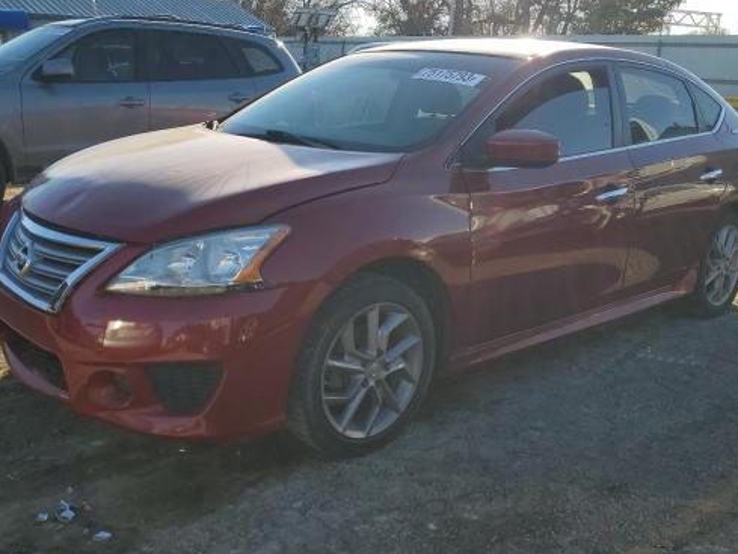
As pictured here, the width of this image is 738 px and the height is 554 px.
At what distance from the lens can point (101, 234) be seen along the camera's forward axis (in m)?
2.85

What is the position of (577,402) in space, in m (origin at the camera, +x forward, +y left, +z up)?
(3.91, -0.99, -0.60)

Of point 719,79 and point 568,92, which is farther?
point 719,79

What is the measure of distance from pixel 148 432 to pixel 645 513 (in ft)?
5.86

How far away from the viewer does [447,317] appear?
3.46m

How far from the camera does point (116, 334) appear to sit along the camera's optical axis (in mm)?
2734

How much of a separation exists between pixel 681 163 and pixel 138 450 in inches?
130

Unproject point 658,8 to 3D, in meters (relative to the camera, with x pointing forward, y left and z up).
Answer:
(43.67, -15.66, 14.52)

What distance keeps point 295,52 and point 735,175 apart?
28865 millimetres

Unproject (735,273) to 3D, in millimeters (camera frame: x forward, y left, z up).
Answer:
(5414, -2431, 21)

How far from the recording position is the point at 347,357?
3.15 meters

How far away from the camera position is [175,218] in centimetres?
283

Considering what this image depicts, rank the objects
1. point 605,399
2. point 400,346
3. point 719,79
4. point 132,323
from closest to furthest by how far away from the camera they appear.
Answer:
1. point 132,323
2. point 400,346
3. point 605,399
4. point 719,79

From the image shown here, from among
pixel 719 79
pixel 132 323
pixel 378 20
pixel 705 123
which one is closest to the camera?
pixel 132 323

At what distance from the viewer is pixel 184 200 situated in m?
2.92

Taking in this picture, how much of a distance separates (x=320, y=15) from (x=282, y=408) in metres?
21.6

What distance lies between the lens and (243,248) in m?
2.81

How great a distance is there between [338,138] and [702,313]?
2.88 m

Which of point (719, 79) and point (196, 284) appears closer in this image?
point (196, 284)

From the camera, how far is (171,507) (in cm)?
284

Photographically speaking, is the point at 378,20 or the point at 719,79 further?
the point at 378,20

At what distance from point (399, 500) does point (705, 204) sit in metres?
2.94

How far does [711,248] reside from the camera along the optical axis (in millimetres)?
5082
